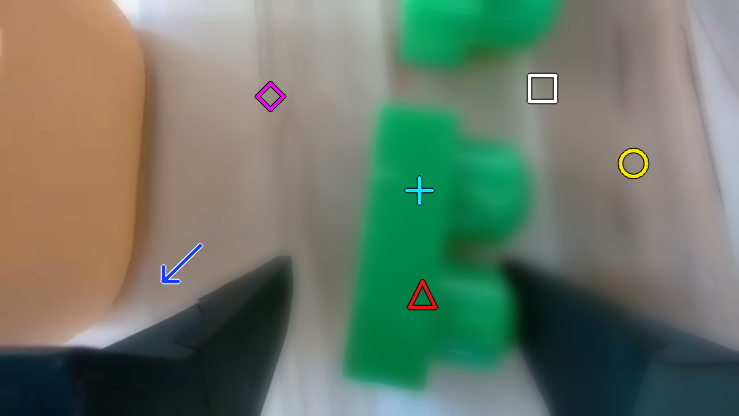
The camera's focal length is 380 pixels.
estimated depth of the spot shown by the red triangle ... 7.6 cm
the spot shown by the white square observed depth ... 10.5 cm
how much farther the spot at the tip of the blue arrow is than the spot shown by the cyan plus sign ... 4.4 cm
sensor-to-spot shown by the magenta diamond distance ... 12.0 cm
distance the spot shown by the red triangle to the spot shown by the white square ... 7.1 cm
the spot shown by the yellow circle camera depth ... 10.0 cm
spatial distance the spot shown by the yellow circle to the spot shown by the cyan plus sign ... 6.5 cm
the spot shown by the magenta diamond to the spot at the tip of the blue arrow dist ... 7.0 cm
